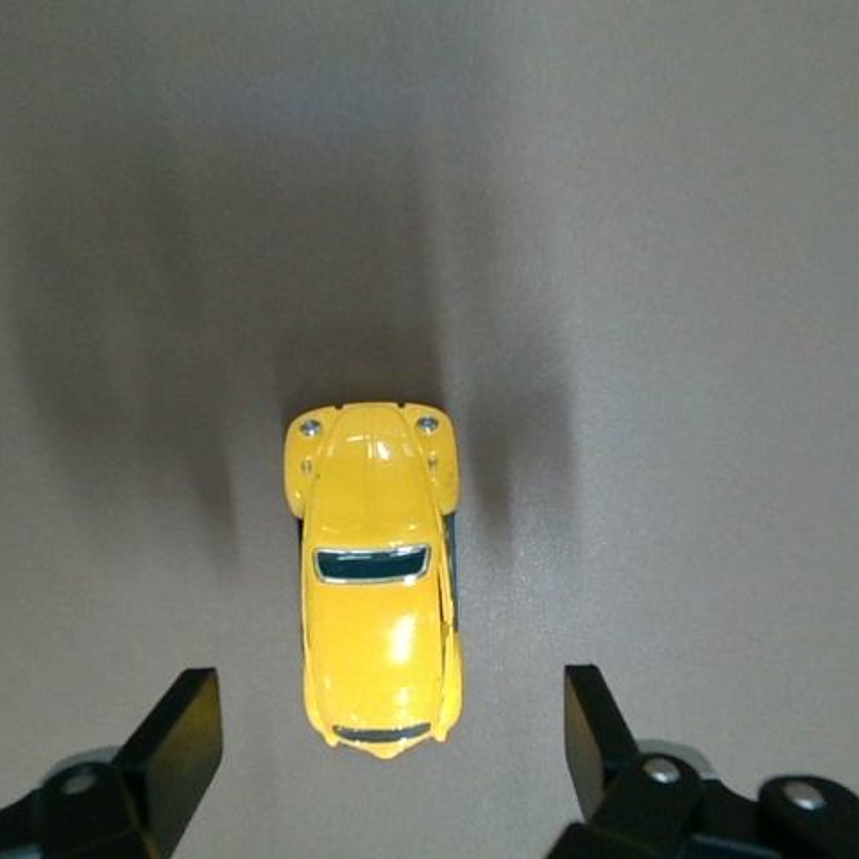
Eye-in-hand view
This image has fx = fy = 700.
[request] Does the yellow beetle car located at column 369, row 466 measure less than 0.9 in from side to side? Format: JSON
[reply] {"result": false}
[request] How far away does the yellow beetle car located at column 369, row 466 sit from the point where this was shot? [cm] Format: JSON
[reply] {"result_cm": 17.9}
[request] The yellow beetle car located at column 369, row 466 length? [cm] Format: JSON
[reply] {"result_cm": 9.9}
